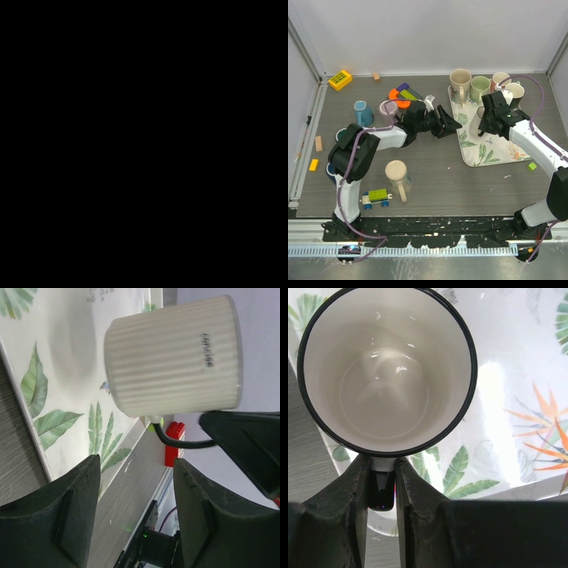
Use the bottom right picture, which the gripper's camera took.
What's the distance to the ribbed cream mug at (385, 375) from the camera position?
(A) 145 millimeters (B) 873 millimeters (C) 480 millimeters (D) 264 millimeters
(A) 145 millimeters
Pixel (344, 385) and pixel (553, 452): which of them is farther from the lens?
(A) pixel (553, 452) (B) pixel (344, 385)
(A) pixel (553, 452)
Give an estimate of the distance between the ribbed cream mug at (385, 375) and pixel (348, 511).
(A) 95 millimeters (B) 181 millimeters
(A) 95 millimeters
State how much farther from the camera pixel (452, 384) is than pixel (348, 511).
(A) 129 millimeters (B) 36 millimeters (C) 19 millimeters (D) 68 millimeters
(D) 68 millimeters
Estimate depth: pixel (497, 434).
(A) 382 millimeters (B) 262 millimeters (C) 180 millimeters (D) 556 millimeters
(B) 262 millimeters
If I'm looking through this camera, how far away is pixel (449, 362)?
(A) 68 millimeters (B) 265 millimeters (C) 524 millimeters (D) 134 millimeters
(D) 134 millimeters
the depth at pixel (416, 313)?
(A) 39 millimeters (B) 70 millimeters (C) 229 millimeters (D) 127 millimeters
(D) 127 millimeters
